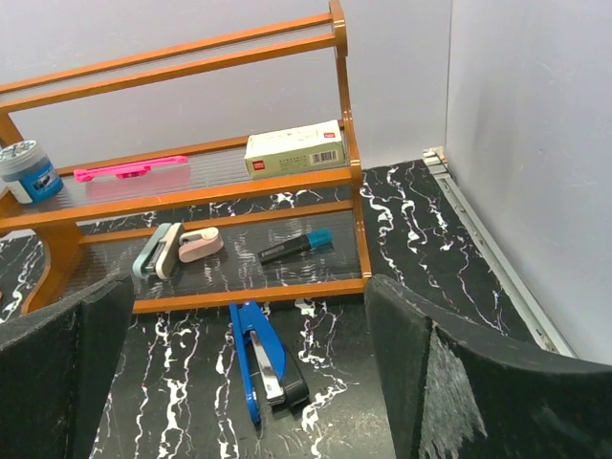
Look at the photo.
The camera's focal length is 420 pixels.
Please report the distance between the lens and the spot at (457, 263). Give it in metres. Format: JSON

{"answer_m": 0.552}

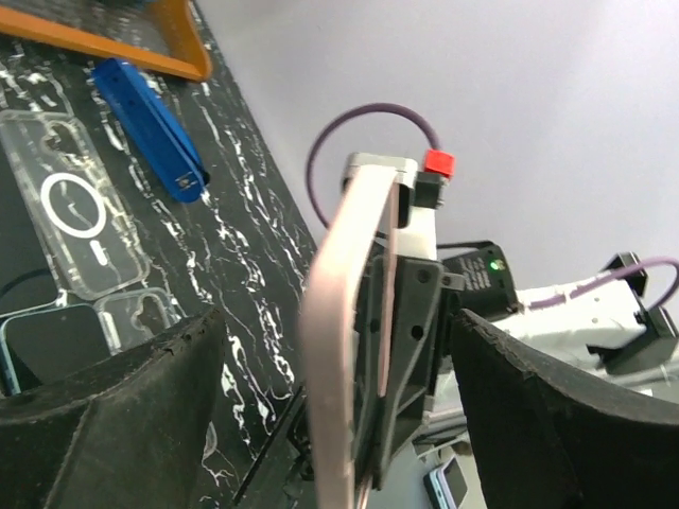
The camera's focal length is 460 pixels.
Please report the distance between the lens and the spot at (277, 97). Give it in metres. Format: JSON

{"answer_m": 0.780}

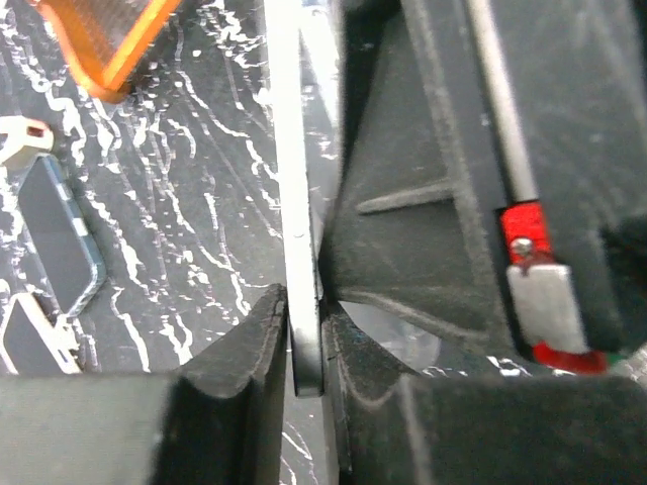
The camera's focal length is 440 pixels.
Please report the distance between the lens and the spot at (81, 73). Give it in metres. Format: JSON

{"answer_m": 0.318}

